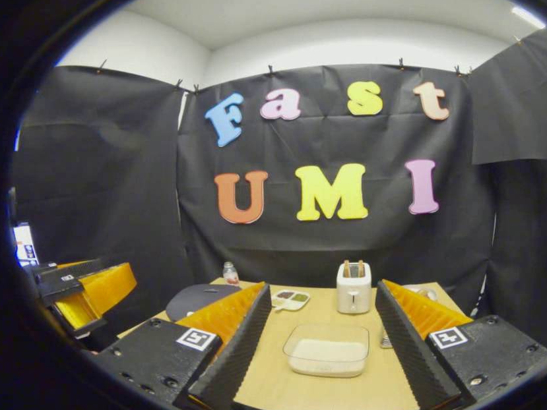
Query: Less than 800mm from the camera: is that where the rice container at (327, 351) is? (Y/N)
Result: Y
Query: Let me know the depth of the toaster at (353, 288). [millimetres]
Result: 627mm
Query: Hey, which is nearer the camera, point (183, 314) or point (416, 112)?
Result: point (183, 314)
